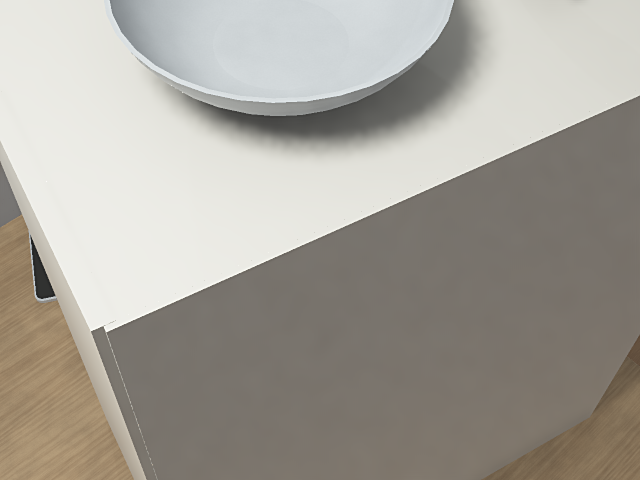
Relative to the camera, point [427, 418] sits at a depth of 72 cm.
Point [634, 355] appears at a camera distance of 184 cm.
Looking through the camera, point [304, 267] is about 45 cm away.
The real-world distance between point [634, 355] and point [401, 117] is approximately 151 cm.
The distance separating point [606, 199] and point [304, 267] is roughly 24 cm.
The range from the camera to point [401, 117] is 49 cm.
Point [188, 145] is at a depth of 47 cm.
